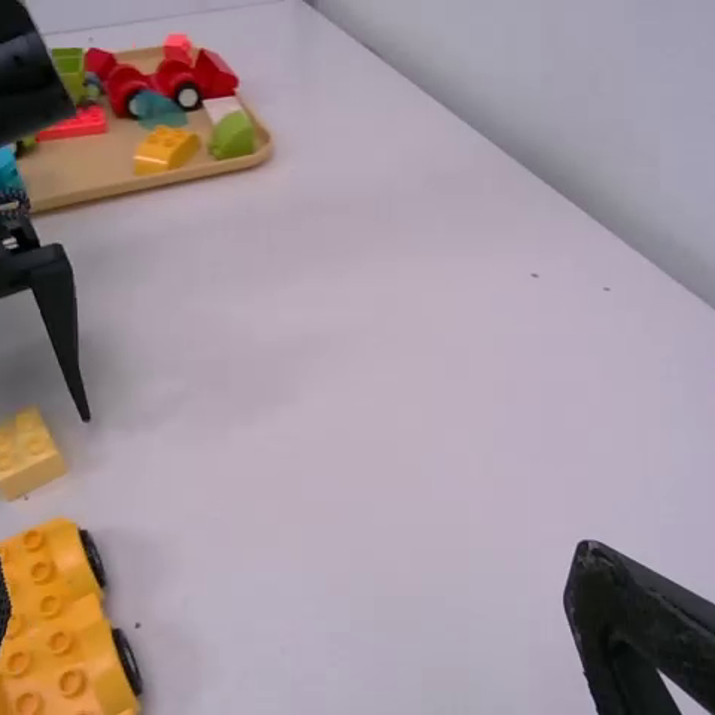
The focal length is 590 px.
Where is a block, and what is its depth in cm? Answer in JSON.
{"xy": [21, 455], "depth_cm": 28.6}
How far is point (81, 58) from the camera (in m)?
0.561
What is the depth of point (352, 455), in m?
0.309
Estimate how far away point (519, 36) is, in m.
0.505
